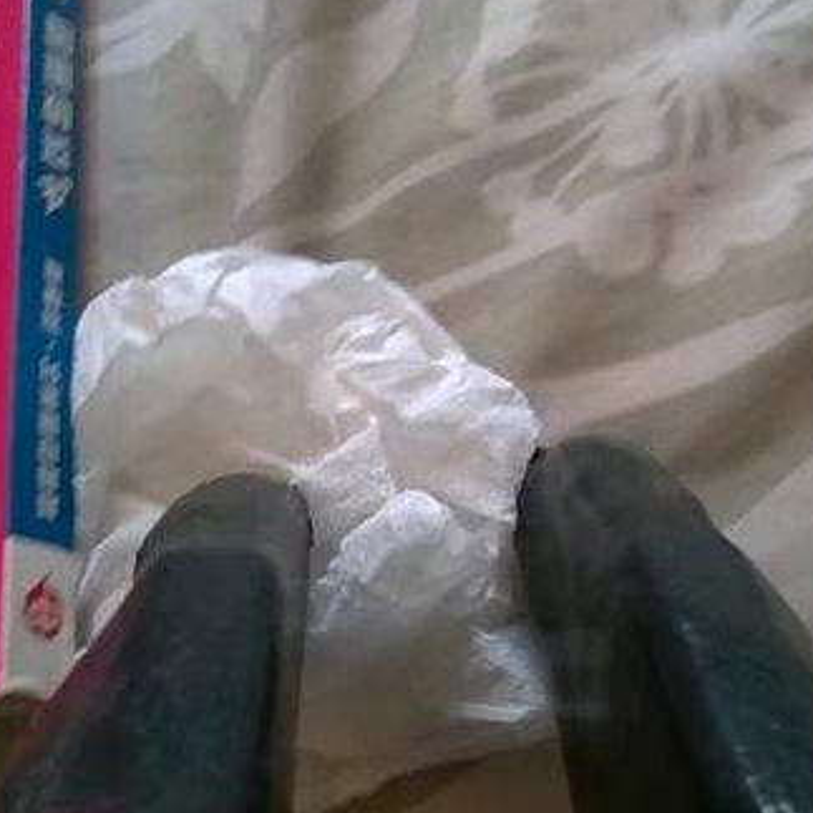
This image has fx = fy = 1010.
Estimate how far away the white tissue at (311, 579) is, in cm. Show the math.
Physical size ≈ 6.3 cm
Edge pixels: (300, 260), (319, 809)
Size in the image = sqrt((319 - 300)^2 + (809 - 260)^2) = 549 px
Distance from the camera = focal length * physical size / size in the image = 1010 * 6.3 / 549 = 11.6 cm
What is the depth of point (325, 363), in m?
0.117
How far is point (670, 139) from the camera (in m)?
0.111
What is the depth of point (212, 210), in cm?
11.9
